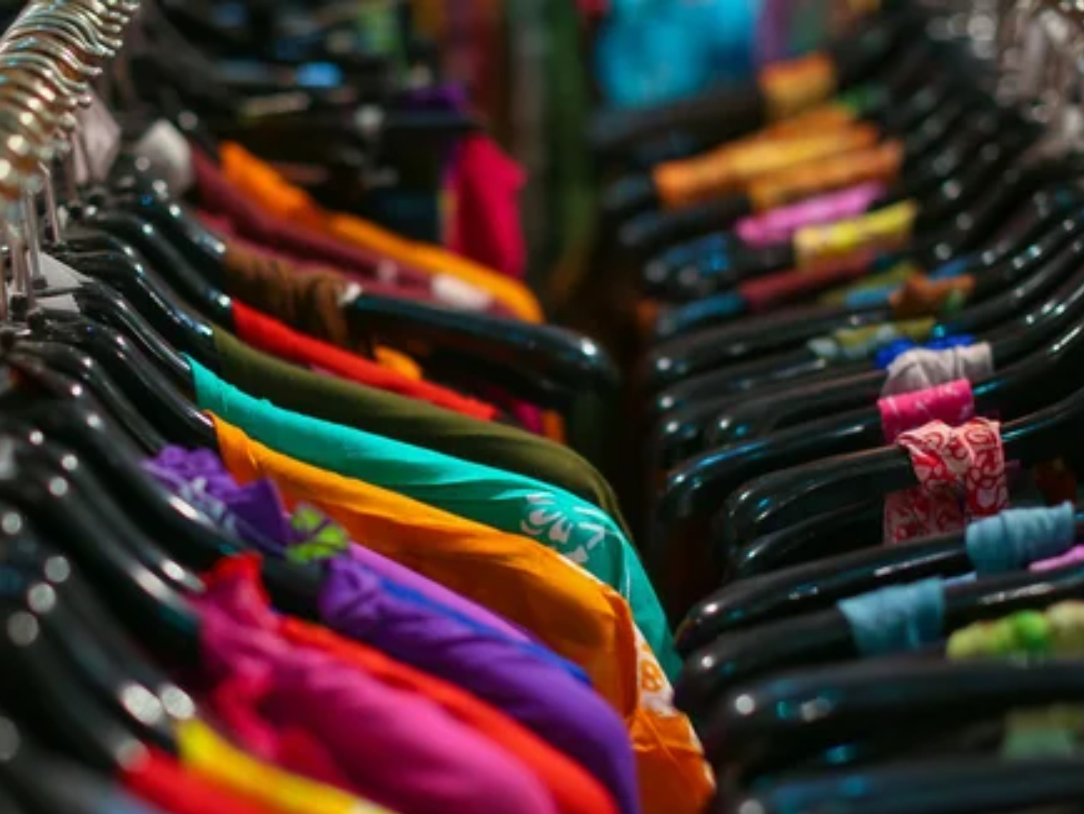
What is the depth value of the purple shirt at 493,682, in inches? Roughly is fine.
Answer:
About 45in.
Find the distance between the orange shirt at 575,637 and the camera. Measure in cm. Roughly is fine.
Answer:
About 124cm.
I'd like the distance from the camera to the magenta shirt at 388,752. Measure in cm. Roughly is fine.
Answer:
About 109cm.
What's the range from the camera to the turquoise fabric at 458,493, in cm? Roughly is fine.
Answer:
About 133cm.
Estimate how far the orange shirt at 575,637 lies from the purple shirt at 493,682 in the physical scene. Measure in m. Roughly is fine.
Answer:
About 0.10m.
